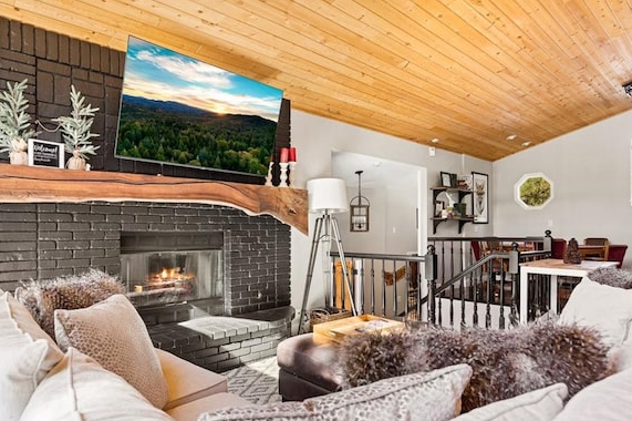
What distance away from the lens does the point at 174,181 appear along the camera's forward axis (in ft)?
9.89

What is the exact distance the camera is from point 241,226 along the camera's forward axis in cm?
373

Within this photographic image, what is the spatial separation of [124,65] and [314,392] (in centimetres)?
257

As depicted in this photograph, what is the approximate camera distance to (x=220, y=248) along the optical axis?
3.67 meters

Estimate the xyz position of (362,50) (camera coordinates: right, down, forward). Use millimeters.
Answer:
(391, -1338, 3297)

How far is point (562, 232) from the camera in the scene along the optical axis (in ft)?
21.7

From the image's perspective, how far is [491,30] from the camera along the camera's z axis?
3.28 metres

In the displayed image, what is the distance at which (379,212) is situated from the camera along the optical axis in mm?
7358

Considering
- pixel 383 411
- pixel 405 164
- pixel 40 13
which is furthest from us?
pixel 405 164

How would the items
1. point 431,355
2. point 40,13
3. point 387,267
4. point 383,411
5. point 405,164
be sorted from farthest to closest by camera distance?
point 387,267 → point 405,164 → point 40,13 → point 431,355 → point 383,411

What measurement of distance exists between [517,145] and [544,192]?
3.22 feet

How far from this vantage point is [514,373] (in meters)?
0.84

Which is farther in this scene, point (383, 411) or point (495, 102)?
point (495, 102)

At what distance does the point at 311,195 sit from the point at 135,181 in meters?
1.71

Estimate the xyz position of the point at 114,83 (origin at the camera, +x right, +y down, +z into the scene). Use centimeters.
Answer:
(-149, -94, 293)

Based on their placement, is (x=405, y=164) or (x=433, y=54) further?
(x=405, y=164)

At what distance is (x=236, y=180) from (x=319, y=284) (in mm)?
1517

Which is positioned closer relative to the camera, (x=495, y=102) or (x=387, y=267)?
(x=495, y=102)

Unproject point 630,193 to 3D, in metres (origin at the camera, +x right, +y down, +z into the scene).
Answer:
(4.86, -0.26, 5.97)

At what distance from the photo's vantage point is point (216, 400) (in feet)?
5.15

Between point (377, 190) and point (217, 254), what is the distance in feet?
14.3

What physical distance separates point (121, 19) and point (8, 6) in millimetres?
602

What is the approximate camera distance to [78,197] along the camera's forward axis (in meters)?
2.56
